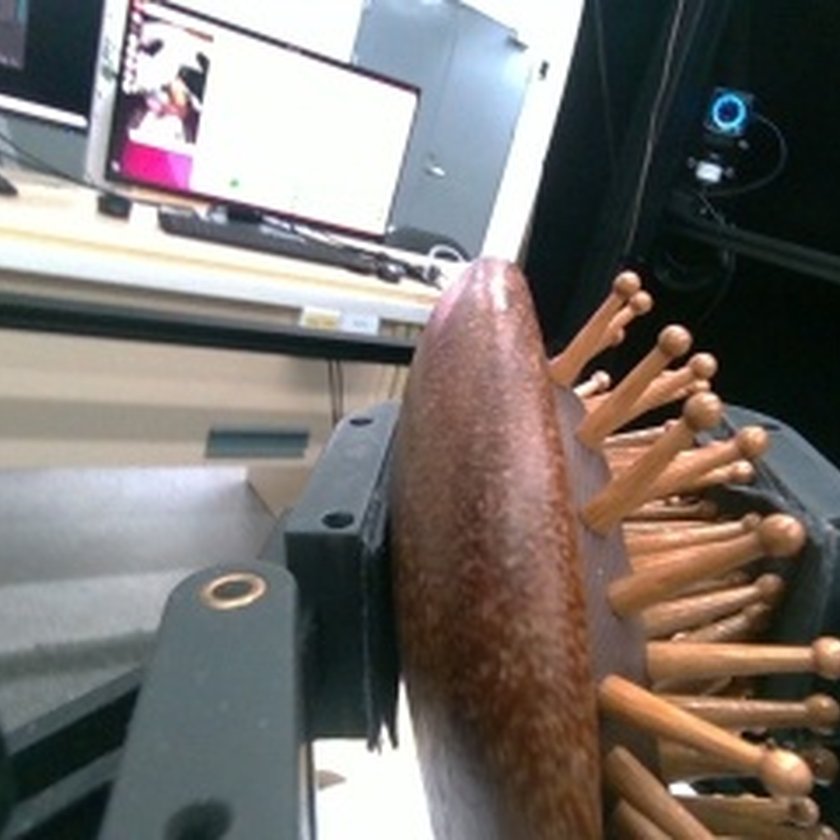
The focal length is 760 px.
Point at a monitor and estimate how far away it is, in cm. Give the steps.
Pixel: (250, 127)
Edge pixels: (115, 87), (400, 160)
Span in the image = sqrt((400 - 115)**2 + (160 - 87)**2) = 294 px
Real span ~ 60.0 cm
Depth = focal length * real span / span in the image = 760 * 60.0 / 294 = 155.1 cm
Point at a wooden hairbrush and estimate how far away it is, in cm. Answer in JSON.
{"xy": [523, 701], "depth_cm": 6.7}
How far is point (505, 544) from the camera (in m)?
0.073
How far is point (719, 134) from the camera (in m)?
1.359
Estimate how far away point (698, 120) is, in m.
1.346
